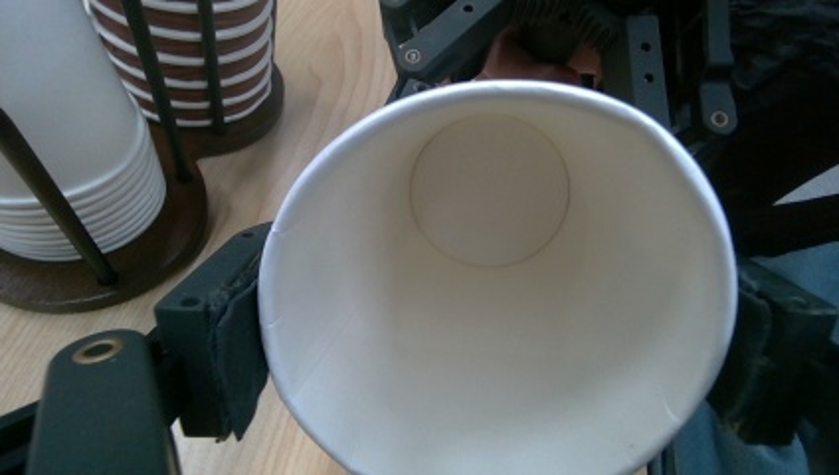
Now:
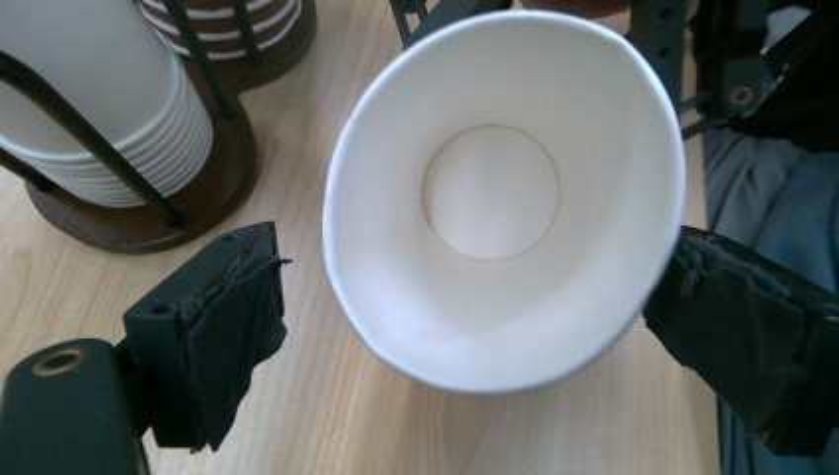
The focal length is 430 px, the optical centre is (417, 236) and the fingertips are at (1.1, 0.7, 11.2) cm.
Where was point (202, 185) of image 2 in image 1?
[145, 244]
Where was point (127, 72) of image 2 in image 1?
[93, 124]
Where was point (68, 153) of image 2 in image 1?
[8, 197]
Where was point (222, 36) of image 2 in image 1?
[192, 105]
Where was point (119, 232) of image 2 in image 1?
[39, 288]
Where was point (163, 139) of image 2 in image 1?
[115, 193]
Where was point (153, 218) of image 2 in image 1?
[83, 276]
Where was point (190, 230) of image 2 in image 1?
[125, 290]
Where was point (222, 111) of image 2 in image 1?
[178, 174]
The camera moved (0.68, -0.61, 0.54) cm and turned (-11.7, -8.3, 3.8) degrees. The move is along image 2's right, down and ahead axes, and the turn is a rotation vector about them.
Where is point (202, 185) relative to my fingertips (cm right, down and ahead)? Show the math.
Match in image 1: (145, 244)
Lens distortion: small
Without the rotation = (145, 244) rotated by (11.7, 8.3, -3.8) degrees = (221, 173)
Parallax in x = 221 − 202 = 19 px
Pixels from centre = 221 − 417 = -196 px
Depth = (focal length × move right − pixels from centre × move ahead) / parallax = (430 × 0.68 − (-196) × 0.54) / 19 = (292.4 − (-105.84)) / 19 = 398.24 / 19 = 21.0 cm
Right of the camera = (x − centre x) × depth / focal length = (202 − 417) × 21.0 / 430 = -10.5 cm
Down from the camera = (y − centre y) × depth / focal length = (185 − 236) × 21.0 / 430 = -2.5 cm
From the fingertips = (right, down, depth) − fingertips = (-10.5, -2.5, 21.0) − (1.1, 0.7, 11.2) = (-11.6, -3.2, 9.8) cm
If I closed now, would that point be between the fingertips? no
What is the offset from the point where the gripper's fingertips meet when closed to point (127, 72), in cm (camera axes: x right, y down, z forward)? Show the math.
Match in image 1: (93, 124)
Lens distortion: small
Without the rotation = (93, 124) rotated by (11.7, 8.3, -3.8) degrees = (155, 60)
Parallax in x = 155 − 127 = 28 px
Pixels from centre = 155 − 417 = -262 px
Depth = (focal length × move right − pixels from centre × move ahead) / parallax = (430 × 0.68 − (-262) × 0.54) / 28 = (292.4 − (-141.48)) / 28 = 433.88 / 28 = 15.5 cm
Right of the camera ≈ -10.6 cm
Down from the camera ≈ -6.0 cm
From the fingertips = (right, down, depth) − fingertips = (-10.6, -6.0, 15.5) − (1.1, 0.7, 11.2) = (-11.7, -6.7, 4.3) cm
If I closed now, would that point be between the fingertips? no
